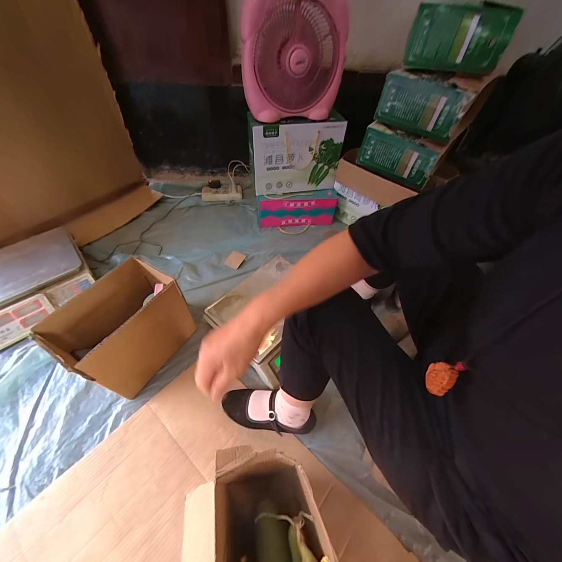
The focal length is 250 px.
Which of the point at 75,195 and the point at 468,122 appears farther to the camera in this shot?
the point at 75,195

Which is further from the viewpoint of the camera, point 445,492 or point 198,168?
point 198,168

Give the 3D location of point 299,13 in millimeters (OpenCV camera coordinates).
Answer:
(55, -793, 748)

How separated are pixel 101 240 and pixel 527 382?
124.9 centimetres

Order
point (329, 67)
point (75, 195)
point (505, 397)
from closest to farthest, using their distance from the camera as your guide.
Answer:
point (505, 397), point (329, 67), point (75, 195)

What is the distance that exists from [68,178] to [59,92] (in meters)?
0.346

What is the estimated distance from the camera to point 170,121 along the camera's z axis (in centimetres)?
113.9

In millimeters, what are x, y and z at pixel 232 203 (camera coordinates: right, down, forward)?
(-241, -384, 1243)

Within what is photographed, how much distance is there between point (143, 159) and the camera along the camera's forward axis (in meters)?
1.218

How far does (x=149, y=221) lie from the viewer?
3.694 ft

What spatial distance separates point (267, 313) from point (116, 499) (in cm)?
59.9

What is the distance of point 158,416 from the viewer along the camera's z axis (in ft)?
2.144

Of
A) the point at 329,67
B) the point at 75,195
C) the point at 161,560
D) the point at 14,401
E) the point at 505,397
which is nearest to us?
the point at 505,397

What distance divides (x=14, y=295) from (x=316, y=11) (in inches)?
49.67

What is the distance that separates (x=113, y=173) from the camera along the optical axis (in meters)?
1.203

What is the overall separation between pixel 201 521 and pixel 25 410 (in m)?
0.618

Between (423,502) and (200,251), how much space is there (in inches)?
37.59

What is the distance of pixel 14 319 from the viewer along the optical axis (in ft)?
2.464

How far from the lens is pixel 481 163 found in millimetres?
1161

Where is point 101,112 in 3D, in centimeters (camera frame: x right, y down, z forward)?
(-72.0, -67.4, 101.0)

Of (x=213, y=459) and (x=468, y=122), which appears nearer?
(x=213, y=459)

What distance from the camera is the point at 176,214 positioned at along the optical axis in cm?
117.7

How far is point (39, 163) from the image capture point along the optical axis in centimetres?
103.6
